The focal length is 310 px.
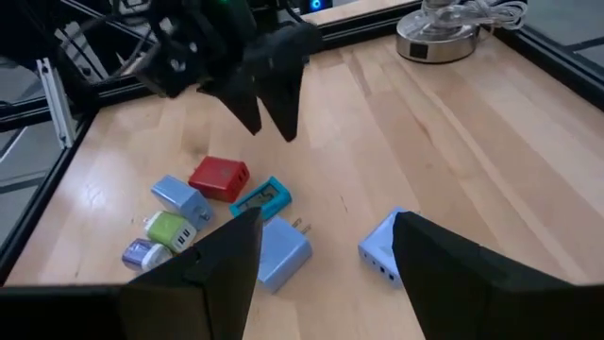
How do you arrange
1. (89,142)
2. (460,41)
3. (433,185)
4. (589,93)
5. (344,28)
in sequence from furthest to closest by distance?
(344,28), (89,142), (460,41), (589,93), (433,185)

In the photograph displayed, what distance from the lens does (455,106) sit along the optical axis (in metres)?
0.401

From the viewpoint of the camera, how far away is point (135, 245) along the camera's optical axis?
0.310 m

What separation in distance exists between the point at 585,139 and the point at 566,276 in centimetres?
17.3

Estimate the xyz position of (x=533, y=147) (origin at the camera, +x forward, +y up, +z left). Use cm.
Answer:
(33.3, 2.2, -25.6)

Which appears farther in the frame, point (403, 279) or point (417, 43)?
point (417, 43)

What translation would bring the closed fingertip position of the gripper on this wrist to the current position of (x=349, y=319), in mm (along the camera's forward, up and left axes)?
(142, -106, -30)

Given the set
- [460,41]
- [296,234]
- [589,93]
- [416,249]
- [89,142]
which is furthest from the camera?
[89,142]

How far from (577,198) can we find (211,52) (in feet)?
1.161

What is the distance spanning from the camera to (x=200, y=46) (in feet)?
0.773

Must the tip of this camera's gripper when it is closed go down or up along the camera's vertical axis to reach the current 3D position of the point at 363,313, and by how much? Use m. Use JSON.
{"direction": "down", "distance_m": 0.102}

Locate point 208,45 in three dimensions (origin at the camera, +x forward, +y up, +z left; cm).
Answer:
(24.0, 9.6, 7.3)

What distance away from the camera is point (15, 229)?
0.391 m

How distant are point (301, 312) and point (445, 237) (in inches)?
8.44

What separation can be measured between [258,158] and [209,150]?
0.080m

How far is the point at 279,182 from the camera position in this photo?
0.368 m

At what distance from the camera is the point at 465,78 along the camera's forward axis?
434 mm

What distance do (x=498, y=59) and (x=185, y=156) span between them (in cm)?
47.9

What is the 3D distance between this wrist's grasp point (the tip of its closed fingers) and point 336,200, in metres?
0.228

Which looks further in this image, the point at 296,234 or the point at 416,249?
the point at 296,234

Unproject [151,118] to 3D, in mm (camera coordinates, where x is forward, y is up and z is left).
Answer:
(522, 84, 254)

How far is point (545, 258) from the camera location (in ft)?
0.837

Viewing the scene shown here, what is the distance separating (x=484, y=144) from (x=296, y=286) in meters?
0.263

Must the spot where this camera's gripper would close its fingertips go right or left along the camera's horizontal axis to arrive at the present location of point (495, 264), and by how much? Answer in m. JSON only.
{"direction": "right", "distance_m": 0.031}

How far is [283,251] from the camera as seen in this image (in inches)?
10.83

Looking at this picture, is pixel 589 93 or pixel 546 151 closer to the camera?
pixel 546 151

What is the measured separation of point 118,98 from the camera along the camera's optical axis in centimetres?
57.5
